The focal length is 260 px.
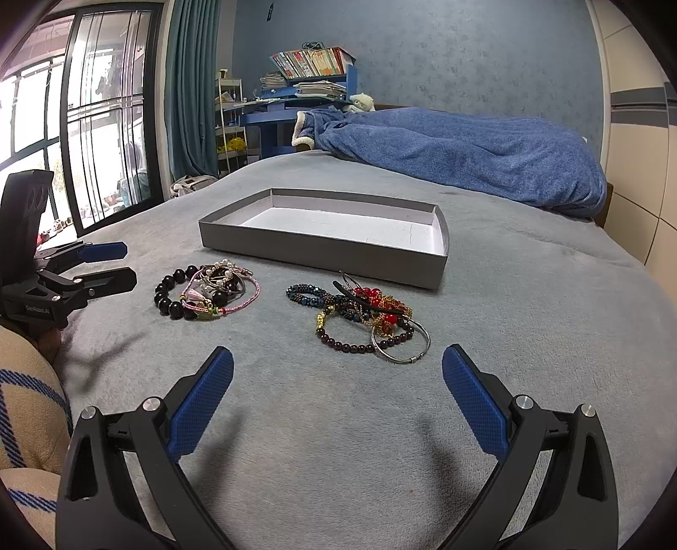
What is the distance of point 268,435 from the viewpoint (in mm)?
117

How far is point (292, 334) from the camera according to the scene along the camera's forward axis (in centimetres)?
18.6

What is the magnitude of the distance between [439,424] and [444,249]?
18.7 centimetres

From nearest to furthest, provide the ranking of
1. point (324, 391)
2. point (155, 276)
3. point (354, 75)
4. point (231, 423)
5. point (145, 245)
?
1. point (231, 423)
2. point (324, 391)
3. point (155, 276)
4. point (145, 245)
5. point (354, 75)

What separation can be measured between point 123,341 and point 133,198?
2.26 meters

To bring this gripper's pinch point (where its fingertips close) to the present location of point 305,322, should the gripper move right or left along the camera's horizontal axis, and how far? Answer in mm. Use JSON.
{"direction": "left", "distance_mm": 24}

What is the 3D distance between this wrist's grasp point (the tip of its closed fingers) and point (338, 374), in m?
0.04

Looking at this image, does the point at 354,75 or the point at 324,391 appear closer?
the point at 324,391

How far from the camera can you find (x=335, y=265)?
0.25 m

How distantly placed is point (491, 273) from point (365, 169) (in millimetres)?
746

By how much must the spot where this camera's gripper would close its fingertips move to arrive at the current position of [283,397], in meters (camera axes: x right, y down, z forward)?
(-0.032, 0.034, 0.010)

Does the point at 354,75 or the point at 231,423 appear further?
the point at 354,75

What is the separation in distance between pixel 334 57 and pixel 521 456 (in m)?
2.04

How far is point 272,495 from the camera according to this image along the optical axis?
3.44 inches

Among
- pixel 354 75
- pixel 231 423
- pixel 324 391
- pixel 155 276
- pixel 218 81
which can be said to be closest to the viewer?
pixel 231 423

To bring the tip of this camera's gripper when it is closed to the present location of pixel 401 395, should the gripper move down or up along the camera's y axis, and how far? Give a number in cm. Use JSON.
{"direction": "down", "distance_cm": 3.4}

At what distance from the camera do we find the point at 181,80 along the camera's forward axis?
127.5 cm

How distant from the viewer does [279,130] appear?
190.9 cm

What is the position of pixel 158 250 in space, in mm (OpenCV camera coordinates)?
(-253, -40, 306)

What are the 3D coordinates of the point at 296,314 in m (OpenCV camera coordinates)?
(-0.031, 0.029, 0.206)

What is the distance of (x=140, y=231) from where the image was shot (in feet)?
1.19

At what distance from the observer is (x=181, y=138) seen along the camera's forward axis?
5.094 ft

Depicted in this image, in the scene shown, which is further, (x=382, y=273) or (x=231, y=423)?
(x=382, y=273)

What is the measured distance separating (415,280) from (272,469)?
0.20m

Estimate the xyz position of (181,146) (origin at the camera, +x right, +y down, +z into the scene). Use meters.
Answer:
(-1.214, -1.040, 1.586)

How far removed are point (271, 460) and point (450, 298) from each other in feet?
0.67

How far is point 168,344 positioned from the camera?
16.5 cm
